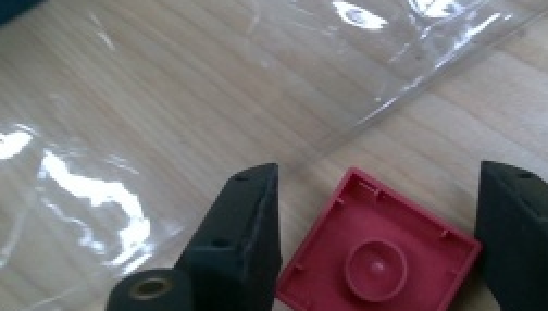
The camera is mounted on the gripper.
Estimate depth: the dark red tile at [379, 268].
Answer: around 0.101 m
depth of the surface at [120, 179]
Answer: around 0.126 m
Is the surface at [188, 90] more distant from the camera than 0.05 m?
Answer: yes
